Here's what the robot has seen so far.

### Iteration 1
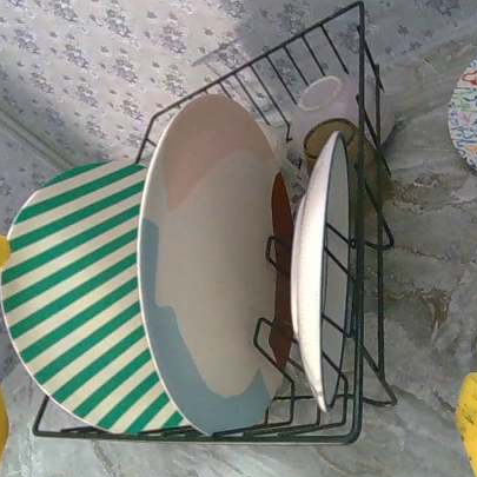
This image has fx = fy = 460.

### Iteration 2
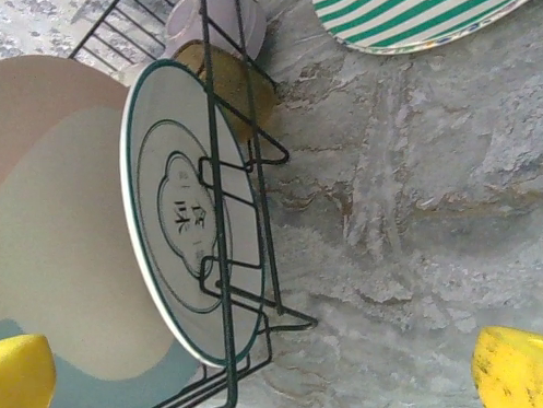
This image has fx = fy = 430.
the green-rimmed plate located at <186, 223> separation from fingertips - 188 mm.
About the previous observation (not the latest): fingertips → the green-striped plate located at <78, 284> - 312 mm.
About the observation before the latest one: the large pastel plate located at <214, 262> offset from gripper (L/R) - 8 mm to the left.
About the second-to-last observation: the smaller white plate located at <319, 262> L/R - Right.
